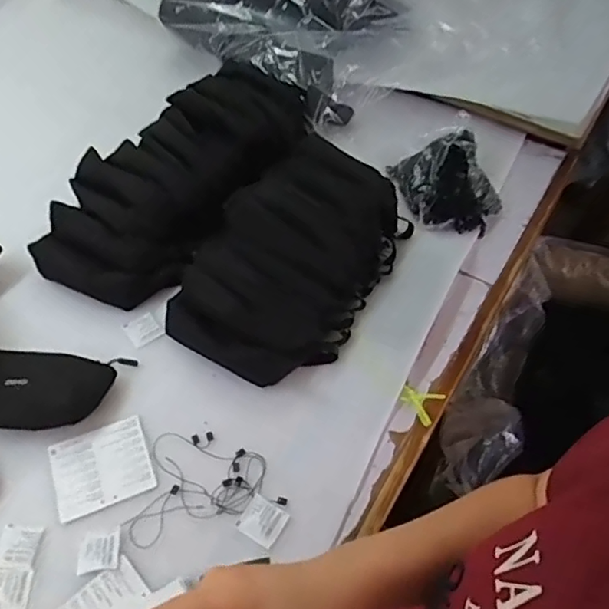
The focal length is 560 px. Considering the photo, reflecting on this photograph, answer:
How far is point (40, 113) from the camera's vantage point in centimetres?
103.4

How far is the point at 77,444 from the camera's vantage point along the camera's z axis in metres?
0.618

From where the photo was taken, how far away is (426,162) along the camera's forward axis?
33.12 inches

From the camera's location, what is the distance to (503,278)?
2.626 feet

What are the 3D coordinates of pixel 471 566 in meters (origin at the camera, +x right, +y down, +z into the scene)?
(0.098, 0.155, 0.330)

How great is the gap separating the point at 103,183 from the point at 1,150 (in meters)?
0.408

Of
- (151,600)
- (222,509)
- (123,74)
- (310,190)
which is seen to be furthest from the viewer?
(123,74)

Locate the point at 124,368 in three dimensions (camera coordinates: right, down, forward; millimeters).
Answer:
(-216, 77, 670)

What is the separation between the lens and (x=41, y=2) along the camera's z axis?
1116mm

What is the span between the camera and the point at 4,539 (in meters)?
0.558

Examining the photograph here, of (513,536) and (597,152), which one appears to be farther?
(597,152)

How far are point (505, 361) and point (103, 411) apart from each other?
0.762 metres

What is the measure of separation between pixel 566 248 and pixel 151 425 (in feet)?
2.709

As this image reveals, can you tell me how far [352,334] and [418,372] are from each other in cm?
12.8

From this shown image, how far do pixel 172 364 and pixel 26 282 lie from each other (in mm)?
247

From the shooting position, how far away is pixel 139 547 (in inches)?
21.83

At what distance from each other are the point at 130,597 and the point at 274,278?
361 mm

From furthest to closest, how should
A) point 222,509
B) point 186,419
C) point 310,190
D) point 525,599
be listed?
point 310,190 → point 186,419 → point 222,509 → point 525,599

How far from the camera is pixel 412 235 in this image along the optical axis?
79.9 centimetres

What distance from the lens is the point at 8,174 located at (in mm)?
1014

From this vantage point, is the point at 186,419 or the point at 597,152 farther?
the point at 597,152

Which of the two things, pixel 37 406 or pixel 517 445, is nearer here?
pixel 37 406

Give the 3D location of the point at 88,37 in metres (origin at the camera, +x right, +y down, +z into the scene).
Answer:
(-0.404, -0.500, 1.046)
